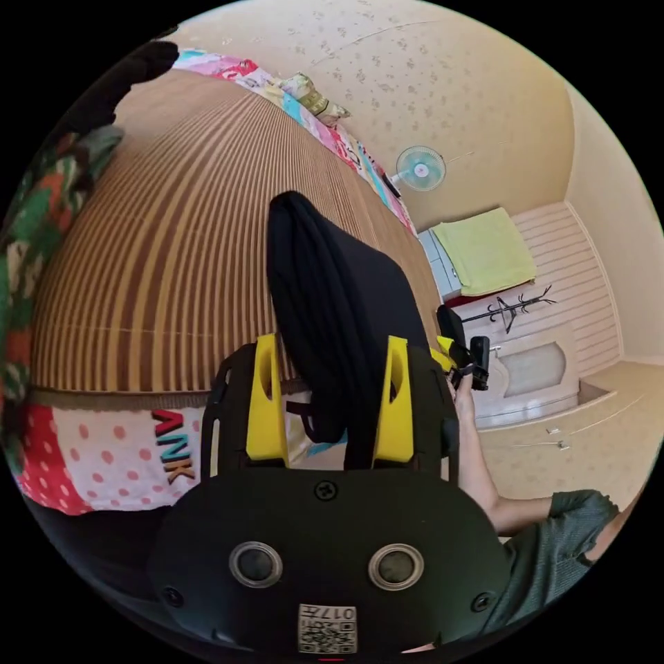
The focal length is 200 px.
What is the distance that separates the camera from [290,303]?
0.546 ft

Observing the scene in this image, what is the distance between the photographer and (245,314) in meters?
0.142

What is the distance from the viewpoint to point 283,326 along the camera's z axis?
16.7 cm

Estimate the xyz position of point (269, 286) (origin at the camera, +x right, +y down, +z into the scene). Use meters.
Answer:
(-0.061, -0.049, 0.168)

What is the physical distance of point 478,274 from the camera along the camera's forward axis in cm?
142.6

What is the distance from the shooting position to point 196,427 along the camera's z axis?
0.095m

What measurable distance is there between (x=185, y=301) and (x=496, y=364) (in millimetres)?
2262

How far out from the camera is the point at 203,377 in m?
0.105

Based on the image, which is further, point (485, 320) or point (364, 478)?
point (485, 320)

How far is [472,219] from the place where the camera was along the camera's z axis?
1.410m

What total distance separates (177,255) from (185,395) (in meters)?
0.096

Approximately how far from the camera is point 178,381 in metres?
0.092

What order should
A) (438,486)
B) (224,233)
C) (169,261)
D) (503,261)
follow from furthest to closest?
(503,261) > (224,233) > (169,261) > (438,486)

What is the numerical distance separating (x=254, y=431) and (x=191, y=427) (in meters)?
0.063

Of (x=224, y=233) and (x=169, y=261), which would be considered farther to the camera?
(x=224, y=233)

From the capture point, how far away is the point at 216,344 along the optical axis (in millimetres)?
118

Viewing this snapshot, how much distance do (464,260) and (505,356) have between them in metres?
1.020

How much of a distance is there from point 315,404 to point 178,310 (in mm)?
130

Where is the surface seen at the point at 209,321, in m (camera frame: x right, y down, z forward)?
(-0.086, -0.012, 0.118)

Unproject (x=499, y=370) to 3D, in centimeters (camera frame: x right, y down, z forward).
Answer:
(162.8, 30.1, 154.8)

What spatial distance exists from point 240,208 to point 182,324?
13.6 cm

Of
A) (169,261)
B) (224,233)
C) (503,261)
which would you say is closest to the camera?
(169,261)

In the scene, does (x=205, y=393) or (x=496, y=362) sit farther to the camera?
(x=496, y=362)
